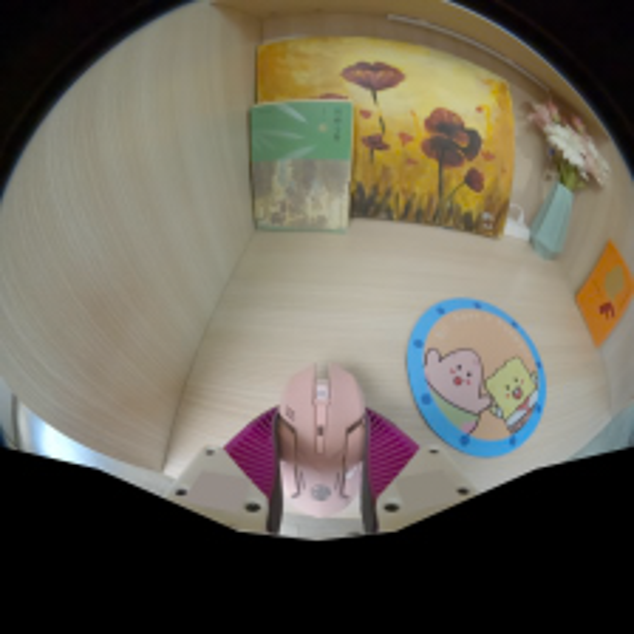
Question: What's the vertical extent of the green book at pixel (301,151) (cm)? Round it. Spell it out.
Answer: twenty-two centimetres

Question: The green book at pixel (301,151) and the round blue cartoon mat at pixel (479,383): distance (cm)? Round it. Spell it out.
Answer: forty-one centimetres

